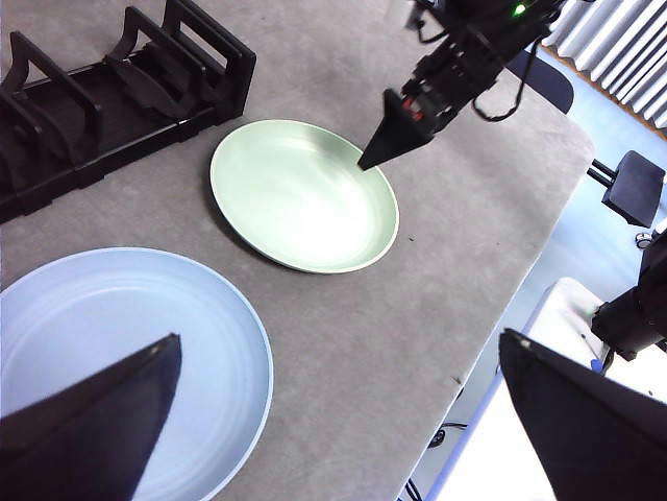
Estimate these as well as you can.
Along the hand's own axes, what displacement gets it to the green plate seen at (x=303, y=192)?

0.040 m left, then 0.046 m down, then 0.380 m forward.

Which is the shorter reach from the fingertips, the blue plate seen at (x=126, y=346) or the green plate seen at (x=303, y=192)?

The blue plate.

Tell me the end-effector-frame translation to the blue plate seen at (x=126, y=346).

0.157 m left, then 0.115 m down, then 0.187 m forward.

